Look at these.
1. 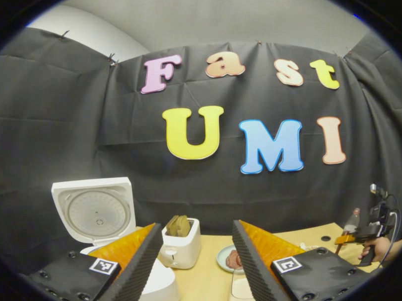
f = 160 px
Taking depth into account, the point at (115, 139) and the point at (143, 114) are 28.1 cm apart.
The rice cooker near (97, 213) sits 38.0 cm from the camera.
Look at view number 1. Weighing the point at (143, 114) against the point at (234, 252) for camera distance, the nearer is the point at (234, 252).
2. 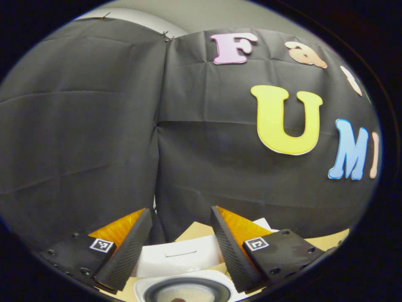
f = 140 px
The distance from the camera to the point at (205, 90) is 62.1 cm.
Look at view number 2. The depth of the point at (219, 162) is 62.3 cm.
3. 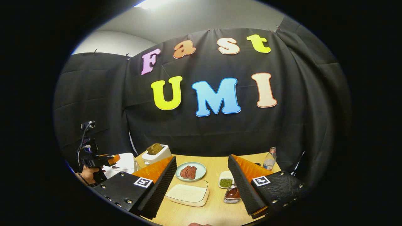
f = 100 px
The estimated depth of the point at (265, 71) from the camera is 61.1 cm.
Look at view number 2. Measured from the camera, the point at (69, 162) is 34.3 cm away.
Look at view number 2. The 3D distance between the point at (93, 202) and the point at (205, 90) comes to 83.9 cm.
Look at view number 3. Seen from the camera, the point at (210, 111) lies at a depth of 77.0 cm.
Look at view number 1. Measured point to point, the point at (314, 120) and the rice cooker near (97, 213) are 112.3 cm apart.
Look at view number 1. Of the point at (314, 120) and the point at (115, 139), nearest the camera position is the point at (314, 120).
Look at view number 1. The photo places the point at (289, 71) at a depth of 78.1 cm.
